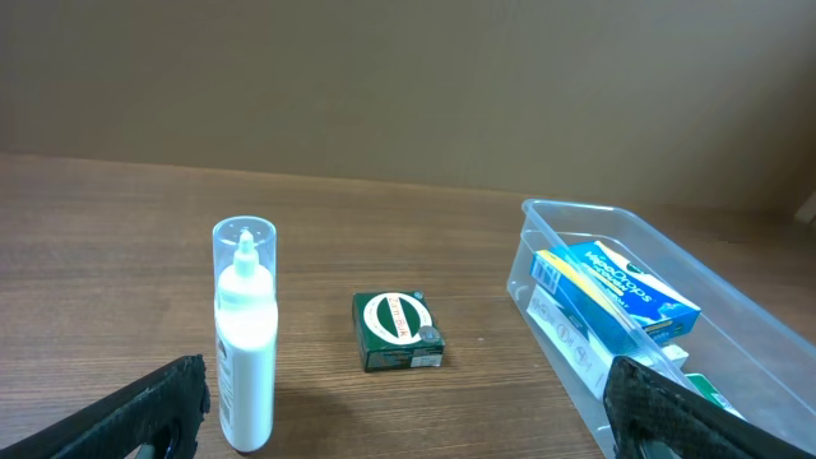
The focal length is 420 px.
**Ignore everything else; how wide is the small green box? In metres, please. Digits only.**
0.062

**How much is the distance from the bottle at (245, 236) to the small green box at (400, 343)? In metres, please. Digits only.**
0.155

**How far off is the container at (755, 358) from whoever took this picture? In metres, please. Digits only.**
0.303

